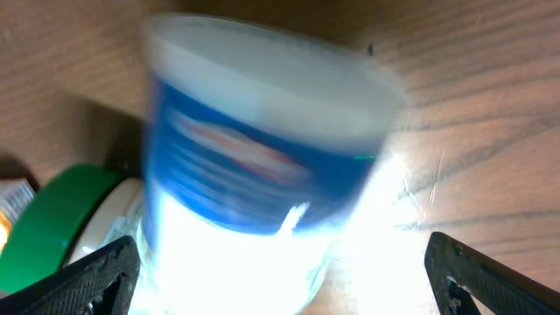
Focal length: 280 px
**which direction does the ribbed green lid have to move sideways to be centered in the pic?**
Right.

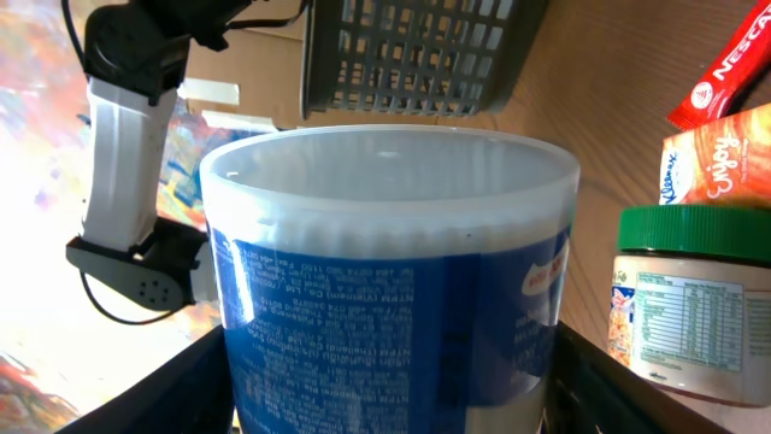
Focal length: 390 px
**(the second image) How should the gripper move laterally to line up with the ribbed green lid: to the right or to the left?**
Right.

